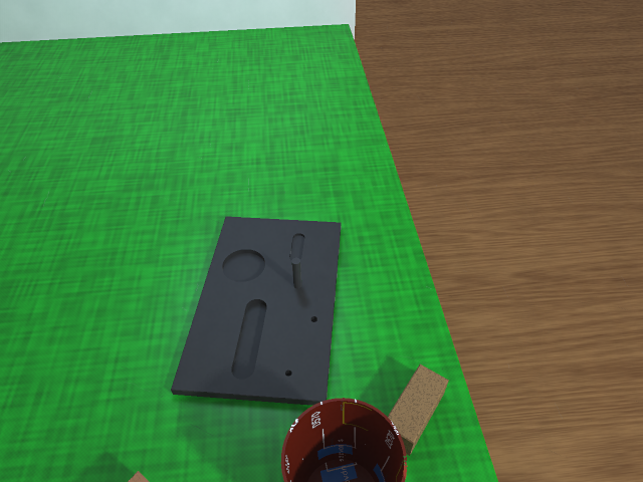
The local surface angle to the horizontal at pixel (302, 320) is 0 degrees.
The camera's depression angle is 47 degrees.
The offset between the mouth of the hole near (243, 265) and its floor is 6 mm.
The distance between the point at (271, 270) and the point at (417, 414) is 186 mm.
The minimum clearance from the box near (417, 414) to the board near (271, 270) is 46 mm.
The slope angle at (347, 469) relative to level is 0 degrees.
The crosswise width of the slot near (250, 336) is 19 mm.
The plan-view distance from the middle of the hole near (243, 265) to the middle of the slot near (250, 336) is 80 mm.
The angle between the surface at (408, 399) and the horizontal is 0 degrees.
